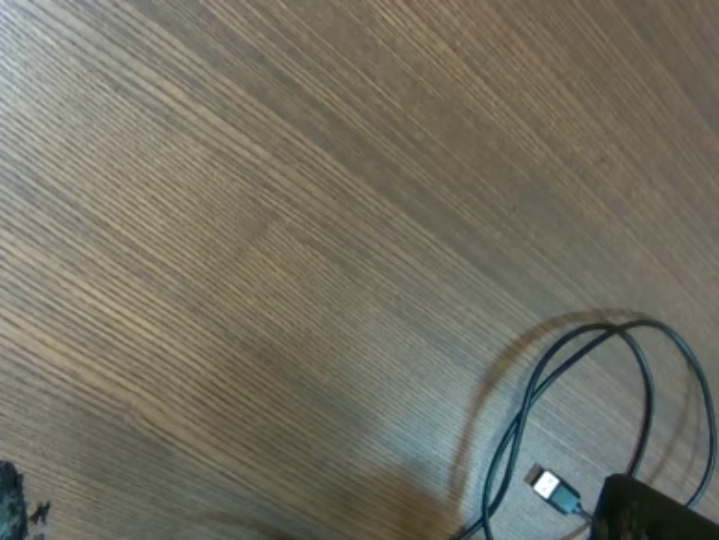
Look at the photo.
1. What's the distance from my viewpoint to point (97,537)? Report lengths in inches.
9.0 in
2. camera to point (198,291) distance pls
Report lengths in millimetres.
231 mm
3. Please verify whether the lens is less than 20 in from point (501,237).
Yes
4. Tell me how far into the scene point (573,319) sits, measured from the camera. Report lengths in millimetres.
315 mm
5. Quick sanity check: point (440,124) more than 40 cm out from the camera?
No
